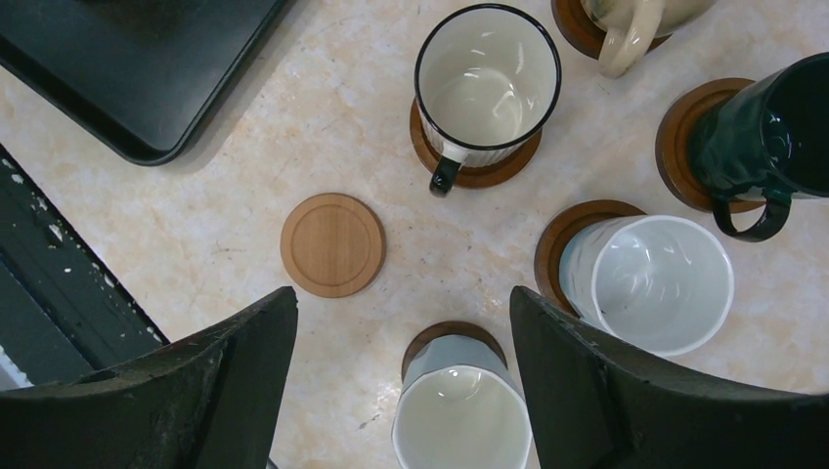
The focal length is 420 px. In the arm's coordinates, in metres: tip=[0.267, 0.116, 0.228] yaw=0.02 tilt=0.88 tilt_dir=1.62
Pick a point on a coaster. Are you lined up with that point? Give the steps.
Coaster: at (332, 244)
Spot straight below the gripper: (416, 264)
Gap right in the image ≈ -0.072 m
Gap up in the image ≈ 0.016 m
Image right, in the arm's axes = (cos(yaw), sin(yaw)) = (cos(0.02), sin(0.02)) = (1.000, 0.020)
Image up, in the arm's axes = (-sin(yaw), cos(yaw)) = (-0.020, 1.000)
Move = gap right * image right + gap up * image up = -0.072 * (1.000, 0.020) + 0.016 * (-0.020, 1.000) = (-0.072, 0.015) m
New position = tip + move = (0.267, 0.116) + (-0.072, 0.015) = (0.195, 0.131) m
Length of the move = sqrt((-0.072)^2 + 0.015^2) = 0.074 m
Lined up (within 0.02 m)? 0.074 >= 0.02, so no
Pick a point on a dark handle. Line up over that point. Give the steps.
Dark handle: at (444, 176)
Spot straight below the gripper: (416, 264)
Gap right in the image ≈ 0.019 m
Gap up in the image ≈ 0.061 m
Image right, in the arm's axes = (cos(yaw), sin(yaw)) = (cos(0.02), sin(0.02)) = (1.000, 0.020)
Image up, in the arm's axes = (-sin(yaw), cos(yaw)) = (-0.020, 1.000)
Move = gap right * image right + gap up * image up = 0.019 * (1.000, 0.020) + 0.061 * (-0.020, 1.000) = (0.018, 0.061) m
New position = tip + move = (0.267, 0.116) + (0.018, 0.061) = (0.285, 0.177) m
Length of the move = sqrt(0.018^2 + 0.061^2) = 0.064 m
Lined up before moving (within 0.02 m)? 0.064 >= 0.02, so no
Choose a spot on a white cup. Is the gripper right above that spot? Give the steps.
White cup: at (646, 274)
Spot straight below the gripper: (416, 264)
Gap right in the image ≈ 0.191 m
Gap up in the image ≈ -0.006 m
Image right, in the arm's axes = (cos(yaw), sin(yaw)) = (cos(0.02), sin(0.02)) = (1.000, 0.020)
Image up, in the arm's axes = (-sin(yaw), cos(yaw)) = (-0.020, 1.000)
Move = gap right * image right + gap up * image up = 0.191 * (1.000, 0.020) + (-0.006) * (-0.020, 1.000) = (0.191, -0.002) m
New position = tip + move = (0.267, 0.116) + (0.191, -0.002) = (0.458, 0.114) m
Length of the move = sqrt(0.191^2 + (-0.002)^2) = 0.191 m
Lined up (within 0.02 m)? 0.191 >= 0.02, so no
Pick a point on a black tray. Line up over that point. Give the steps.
Black tray: at (133, 63)
Spot straight below the gripper: (416, 264)
Gap right in the image ≈ -0.255 m
Gap up in the image ≈ 0.177 m
Image right, in the arm's axes = (cos(yaw), sin(yaw)) = (cos(0.02), sin(0.02)) = (1.000, 0.020)
Image up, in the arm's axes = (-sin(yaw), cos(yaw)) = (-0.020, 1.000)
Move = gap right * image right + gap up * image up = -0.255 * (1.000, 0.020) + 0.177 * (-0.020, 1.000) = (-0.259, 0.172) m
New position = tip + move = (0.267, 0.116) + (-0.259, 0.172) = (0.008, 0.288) m
Length of the move = sqrt((-0.259)^2 + 0.172^2) = 0.311 m
Lined up before moving (within 0.02 m)? 0.311 >= 0.02, so no
